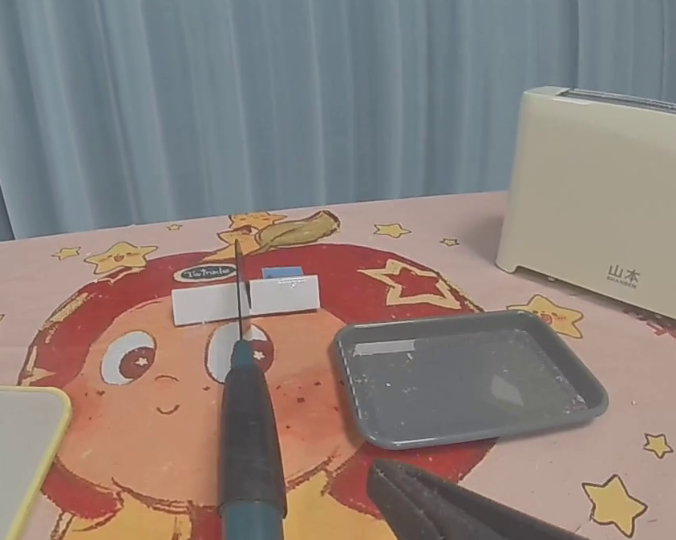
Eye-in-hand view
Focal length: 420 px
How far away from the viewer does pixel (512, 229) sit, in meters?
0.389 meters.

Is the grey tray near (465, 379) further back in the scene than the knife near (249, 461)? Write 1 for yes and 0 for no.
1

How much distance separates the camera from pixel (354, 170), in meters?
1.094 meters.

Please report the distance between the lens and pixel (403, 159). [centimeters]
110.0 centimeters.

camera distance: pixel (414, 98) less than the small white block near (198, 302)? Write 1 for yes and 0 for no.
0

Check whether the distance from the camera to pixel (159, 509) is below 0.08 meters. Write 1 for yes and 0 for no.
0

